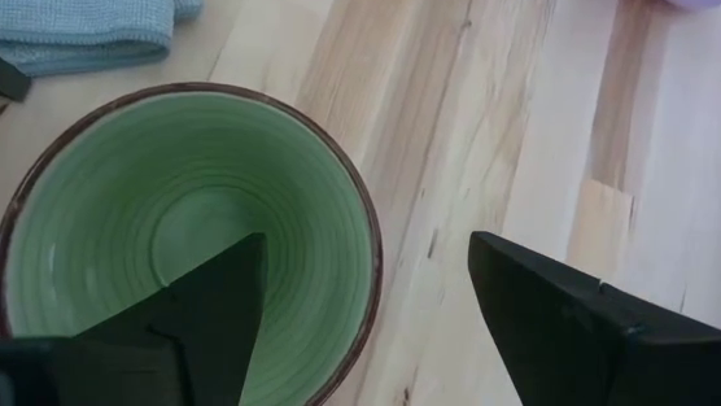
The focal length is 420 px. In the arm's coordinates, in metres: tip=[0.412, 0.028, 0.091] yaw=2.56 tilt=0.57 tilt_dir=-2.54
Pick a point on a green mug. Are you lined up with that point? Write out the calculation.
Green mug: pixel (195, 165)
Going straight down, the gripper lands at: (368, 245)
Error right in the picture ≈ -0.046 m
Error up in the picture ≈ 0.023 m
Picture right, in the arm's axes = (cos(yaw), sin(yaw)) = (cos(2.56), sin(2.56)) = (-0.836, 0.549)
Picture up, in the arm's axes = (-sin(yaw), cos(yaw)) = (-0.549, -0.836)
Move = error right · picture right + error up · picture up = -0.046 · (-0.836, 0.549) + 0.023 · (-0.549, -0.836) = (0.026, -0.044) m
Goal = tip + move = (0.412, 0.028) + (0.026, -0.044) = (0.438, -0.016) m
Distance to move = √(0.026² + (-0.044)²) = 0.051 m
Lined up (within 0.02 m)? 0.051 ≥ 0.02, so no
